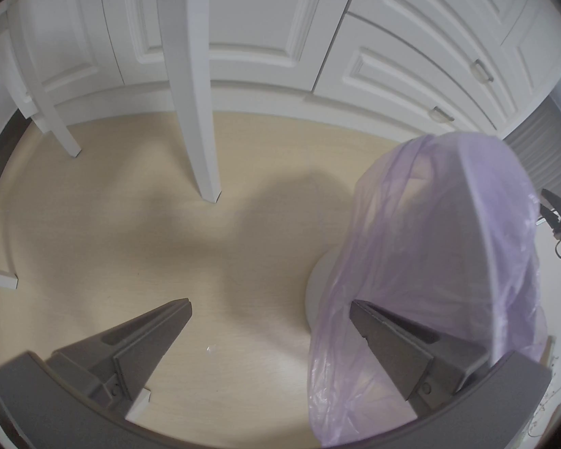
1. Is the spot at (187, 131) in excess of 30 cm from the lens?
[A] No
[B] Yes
[A] No
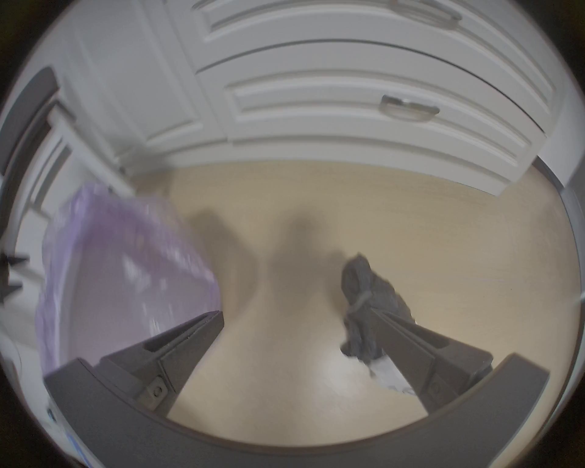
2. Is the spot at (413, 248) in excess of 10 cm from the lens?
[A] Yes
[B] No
[A] Yes
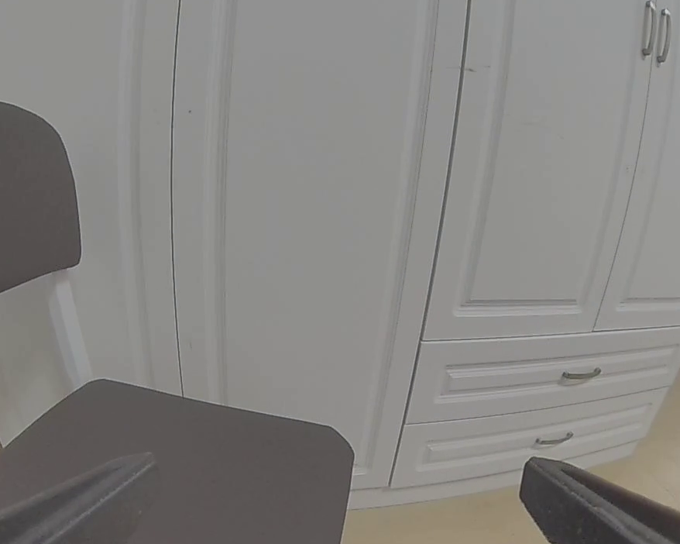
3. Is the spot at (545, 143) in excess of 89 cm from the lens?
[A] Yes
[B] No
[B] No
